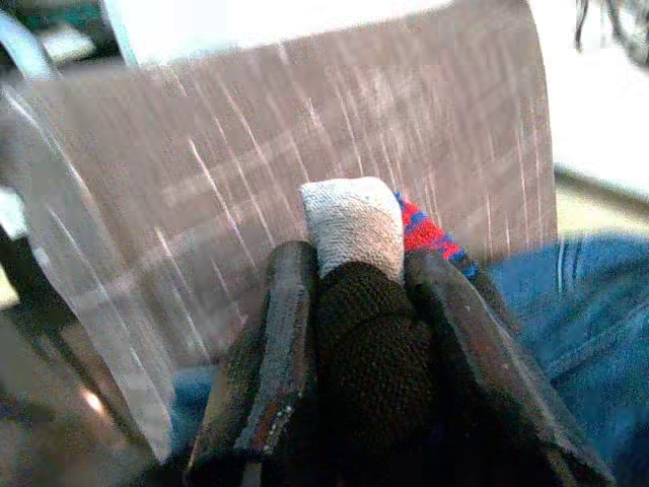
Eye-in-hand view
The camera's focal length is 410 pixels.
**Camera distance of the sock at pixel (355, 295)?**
72 mm

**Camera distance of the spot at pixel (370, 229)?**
87 mm

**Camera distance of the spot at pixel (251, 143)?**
199 mm

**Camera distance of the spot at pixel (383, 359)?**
64 mm

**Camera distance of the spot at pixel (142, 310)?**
168 mm

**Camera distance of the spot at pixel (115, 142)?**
167 mm

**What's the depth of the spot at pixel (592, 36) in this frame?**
395 mm

